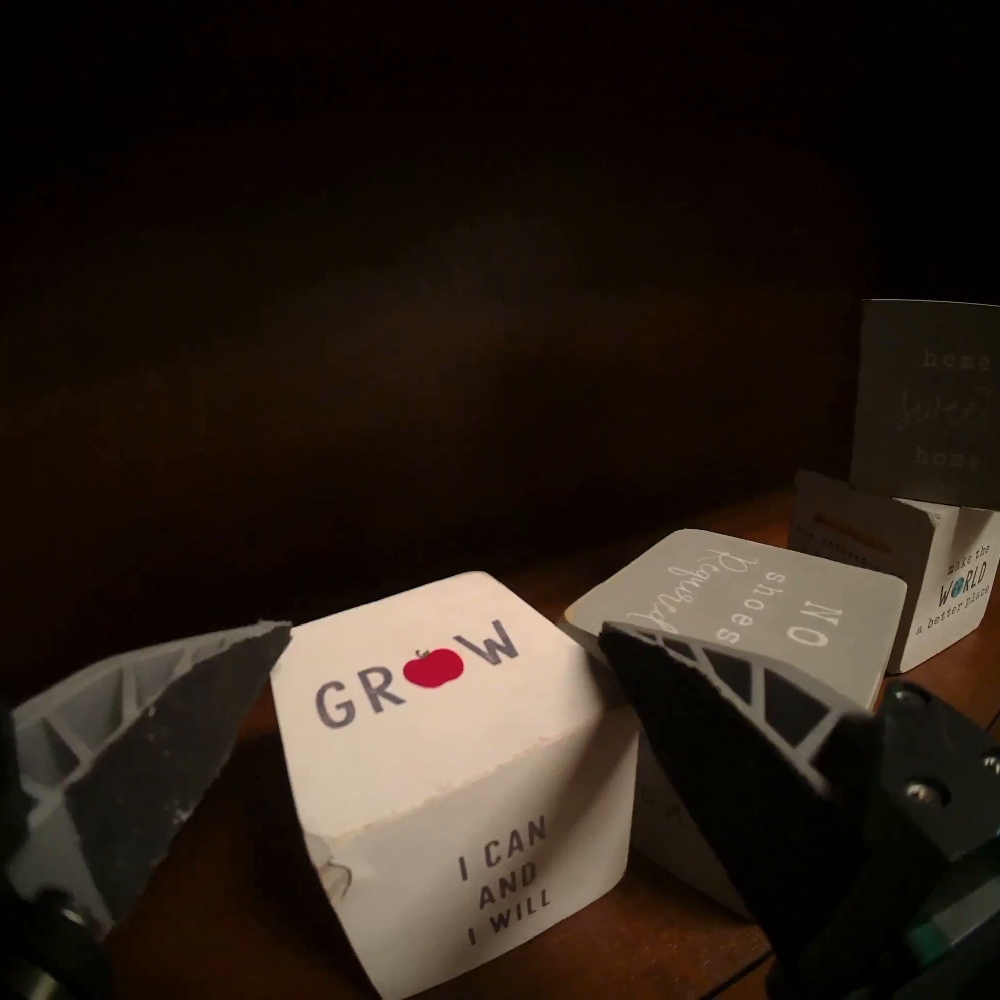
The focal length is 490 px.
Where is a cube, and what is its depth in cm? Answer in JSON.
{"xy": [458, 741], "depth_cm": 9.8}
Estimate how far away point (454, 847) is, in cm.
9.2
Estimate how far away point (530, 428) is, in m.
0.34
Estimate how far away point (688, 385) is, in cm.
37.5
